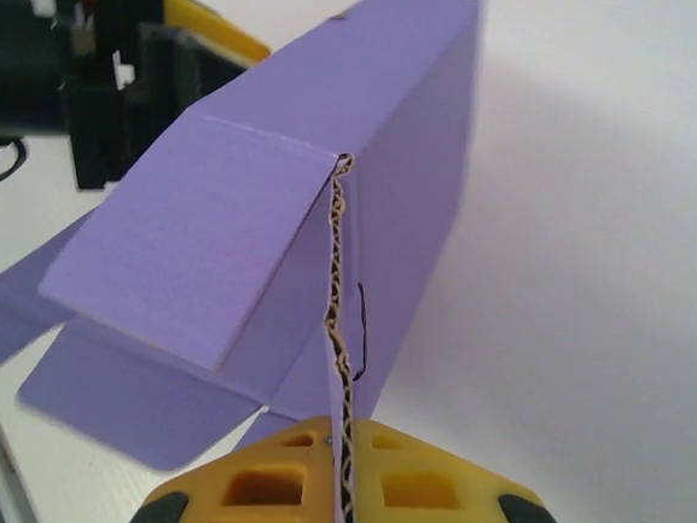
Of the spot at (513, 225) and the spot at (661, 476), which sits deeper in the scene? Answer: the spot at (513, 225)
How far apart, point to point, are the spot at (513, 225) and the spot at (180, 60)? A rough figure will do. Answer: approx. 22 cm
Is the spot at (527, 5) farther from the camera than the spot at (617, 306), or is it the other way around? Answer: the spot at (527, 5)
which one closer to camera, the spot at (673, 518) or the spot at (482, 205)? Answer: the spot at (673, 518)
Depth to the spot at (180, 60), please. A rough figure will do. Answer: approx. 18 cm
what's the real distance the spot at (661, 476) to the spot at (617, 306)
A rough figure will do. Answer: approx. 9 cm
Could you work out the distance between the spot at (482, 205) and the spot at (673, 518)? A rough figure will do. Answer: approx. 20 cm
